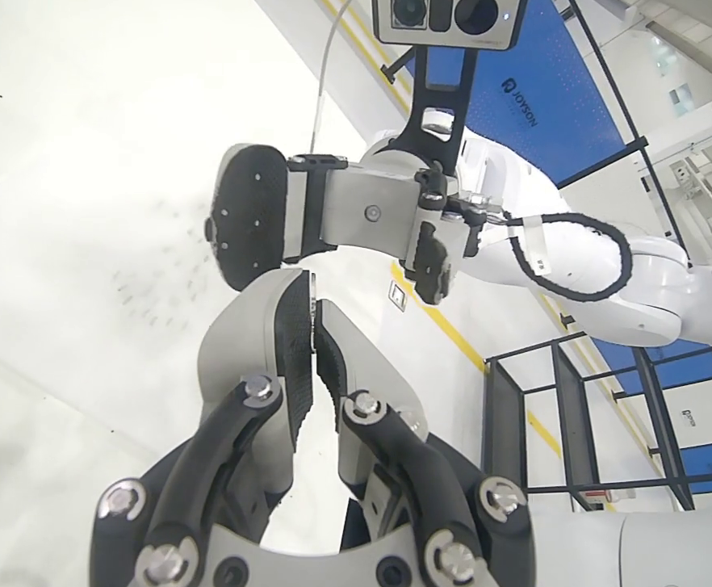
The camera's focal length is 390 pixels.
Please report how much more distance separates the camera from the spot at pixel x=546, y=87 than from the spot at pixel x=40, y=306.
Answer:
2.55 metres.
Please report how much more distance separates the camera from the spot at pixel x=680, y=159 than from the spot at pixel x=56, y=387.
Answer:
4.06 metres.
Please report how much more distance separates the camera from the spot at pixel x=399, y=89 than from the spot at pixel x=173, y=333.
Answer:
2.72 metres.
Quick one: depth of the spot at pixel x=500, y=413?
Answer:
2.08 metres.
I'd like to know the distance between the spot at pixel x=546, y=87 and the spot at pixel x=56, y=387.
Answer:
3.29 metres.
